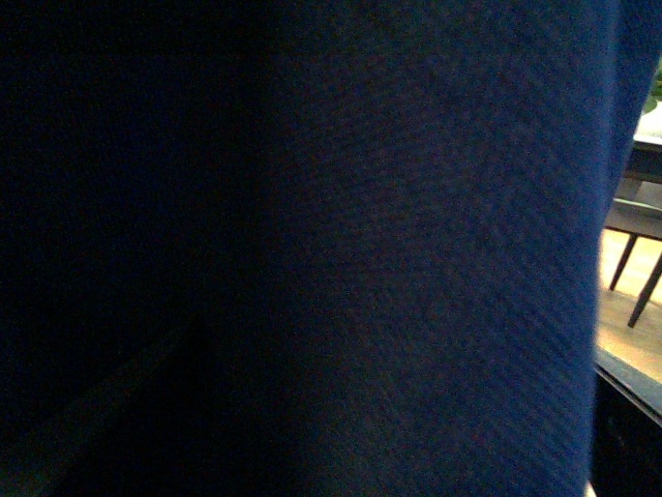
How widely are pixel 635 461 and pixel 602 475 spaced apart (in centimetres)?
1.0

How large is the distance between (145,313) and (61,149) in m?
0.039

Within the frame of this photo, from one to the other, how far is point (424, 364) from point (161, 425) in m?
0.052

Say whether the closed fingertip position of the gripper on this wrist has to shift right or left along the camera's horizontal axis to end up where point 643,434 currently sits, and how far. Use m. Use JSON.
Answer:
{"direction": "right", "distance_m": 0.043}

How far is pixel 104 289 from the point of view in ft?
0.307

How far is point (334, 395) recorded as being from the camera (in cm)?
6.7

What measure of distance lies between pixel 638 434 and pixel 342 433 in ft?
0.169

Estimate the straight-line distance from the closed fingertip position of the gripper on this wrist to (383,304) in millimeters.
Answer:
42

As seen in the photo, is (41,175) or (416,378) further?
(41,175)

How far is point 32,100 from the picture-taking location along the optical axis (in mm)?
79

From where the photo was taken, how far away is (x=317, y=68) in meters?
0.061

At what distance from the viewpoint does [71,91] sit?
0.079 m

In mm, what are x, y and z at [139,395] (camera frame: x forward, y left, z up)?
(71, 33, -24)

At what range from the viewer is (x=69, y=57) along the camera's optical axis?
7.7 cm

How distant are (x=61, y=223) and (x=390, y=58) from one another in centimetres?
7.6

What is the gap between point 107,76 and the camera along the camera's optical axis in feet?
0.257

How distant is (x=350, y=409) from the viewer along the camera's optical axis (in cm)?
6.5

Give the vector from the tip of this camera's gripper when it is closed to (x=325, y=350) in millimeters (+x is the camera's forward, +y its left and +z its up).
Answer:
(-35, 11, 3)

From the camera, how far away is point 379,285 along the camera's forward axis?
61 millimetres

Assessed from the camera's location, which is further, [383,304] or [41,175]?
[41,175]

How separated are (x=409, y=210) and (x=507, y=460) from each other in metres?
0.039

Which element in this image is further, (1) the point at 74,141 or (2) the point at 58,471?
(1) the point at 74,141

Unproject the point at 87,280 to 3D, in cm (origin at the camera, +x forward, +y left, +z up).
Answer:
(9.3, 5.5, -0.6)

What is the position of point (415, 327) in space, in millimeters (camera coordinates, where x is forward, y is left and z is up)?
(60, -12, -11)
